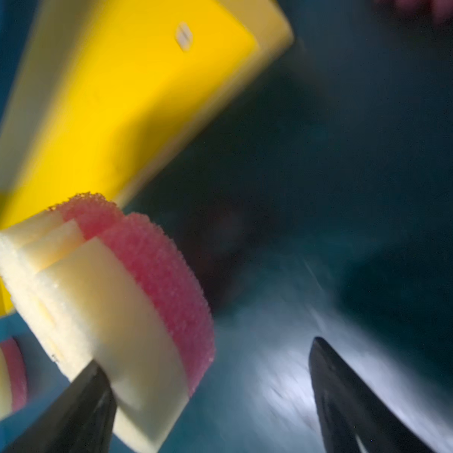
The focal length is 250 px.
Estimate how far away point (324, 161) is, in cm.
10.8
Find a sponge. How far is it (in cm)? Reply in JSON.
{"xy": [100, 282], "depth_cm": 8.0}
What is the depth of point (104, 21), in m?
0.179
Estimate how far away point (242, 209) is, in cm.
13.5
